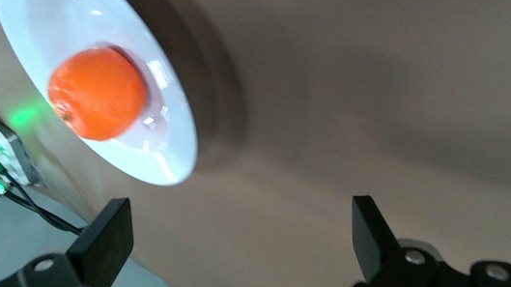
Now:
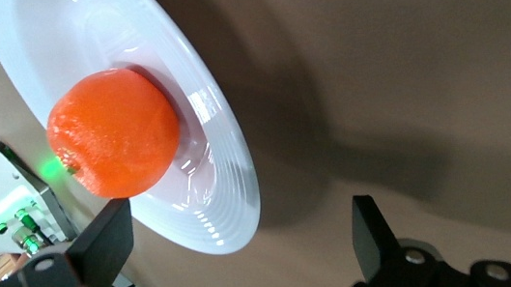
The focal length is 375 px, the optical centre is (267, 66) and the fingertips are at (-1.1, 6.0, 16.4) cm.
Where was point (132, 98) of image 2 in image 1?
[113, 70]
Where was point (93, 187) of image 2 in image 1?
[80, 131]
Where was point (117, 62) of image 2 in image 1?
[100, 41]
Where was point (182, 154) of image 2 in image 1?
[145, 112]
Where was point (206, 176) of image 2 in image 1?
[162, 130]
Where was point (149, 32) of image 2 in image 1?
[125, 24]
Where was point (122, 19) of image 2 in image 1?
[106, 12]
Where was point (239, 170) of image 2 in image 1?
[184, 126]
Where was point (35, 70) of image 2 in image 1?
[33, 41]
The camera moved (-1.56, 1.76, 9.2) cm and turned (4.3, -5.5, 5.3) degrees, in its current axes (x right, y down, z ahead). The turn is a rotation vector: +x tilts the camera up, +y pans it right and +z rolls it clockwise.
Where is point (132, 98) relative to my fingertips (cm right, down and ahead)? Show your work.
Match in image 1: (113, 70)
Lens distortion: small
Corrected for the turn = (113, 70) rotated by (-4.3, 5.5, -5.3) degrees = (155, 110)
Parallax in x = 155 - 132 = 23 px
Pixels from centre = 155 - 267 = -112 px
Depth = (focal length * move right - pixels from centre * move ahead) / parallax = (375 * (-1.56) - (-112) * 9.2) / 23 = (-585 - (-1030.4)) / 23 = 445.4 / 23 = 19.4 cm
Right of the camera = (x - centre x) * depth / focal length = (132 - 267) * 19.4 / 375 = -7.0 cm
Down from the camera = (y - centre y) * depth / focal length = (98 - 66) * 19.4 / 375 = 1.7 cm
Offset = (right, down, depth) - fingertips = (-7.0, 1.7, 19.4) - (-1.1, 6.0, 16.4) = (-5.9, -4.3, 3.0) cm
Between the fingers? no
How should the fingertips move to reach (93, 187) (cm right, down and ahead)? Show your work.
Match in image 1: (80, 131)
Lens distortion: small
Corrected for the turn = (80, 131) rotated by (-4.3, 5.5, -5.3) degrees = (128, 172)
Parallax in x = 128 - 93 = 35 px
Pixels from centre = 128 - 267 = -139 px
Depth = (focal length * move right - pixels from centre * move ahead) / parallax = (375 * (-1.56) - (-139) * 9.2) / 35 = (-585 - (-1278.8)) / 35 = 693.8 / 35 = 19.8 cm
Right of the camera ≈ -9.4 cm
Down from the camera ≈ 6.5 cm
Offset = (right, down, depth) - fingertips = (-9.4, 6.5, 19.8) - (-1.1, 6.0, 16.4) = (-8.3, 0.5, 3.4) cm
Between the fingers? no
